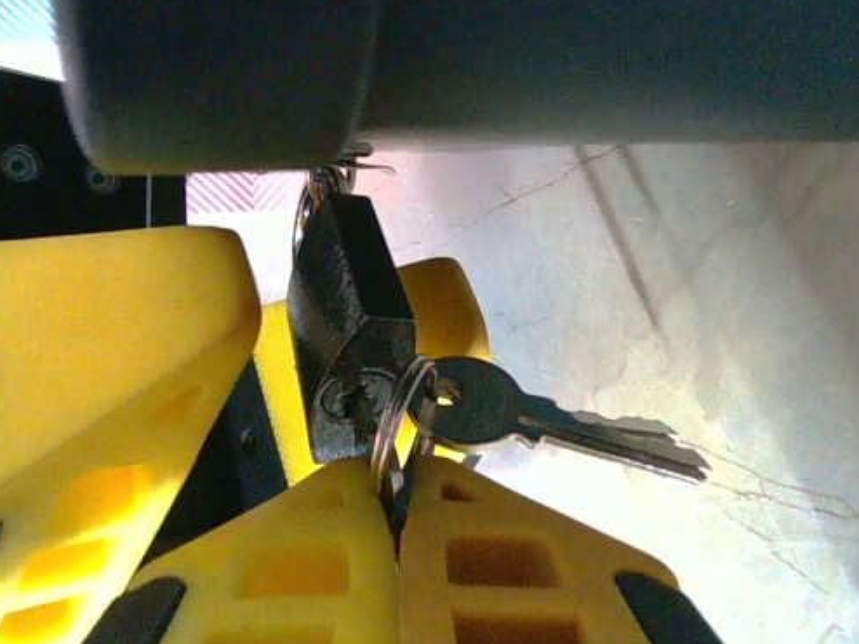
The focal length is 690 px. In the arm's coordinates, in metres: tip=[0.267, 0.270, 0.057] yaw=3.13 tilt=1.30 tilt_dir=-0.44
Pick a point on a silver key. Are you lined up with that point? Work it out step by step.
Silver key: at (484, 408)
Where the gripper would land if lowered straight down: (395, 502)
Offset right in the picture ≈ -0.003 m
Offset up in the picture ≈ 0.010 m
Picture right, in the arm's axes = (cos(yaw), sin(yaw)) = (cos(3.13), sin(3.13)) = (-1.000, 0.012)
Picture up, in the arm's axes = (-sin(yaw), cos(yaw)) = (-0.012, -1.000)
Move = offset right × picture right + offset up × picture up = -0.003 × (-1.000, 0.012) + 0.010 × (-0.012, -1.000) = (0.003, -0.010) m
Target = tip + move = (0.267, 0.270) + (0.003, -0.010) = (0.270, 0.260) m
Length of the move = √(0.003² + (-0.010)²) = 0.010 m
Lined up (within 0.02 m)? 0.010 < 0.02, so yes
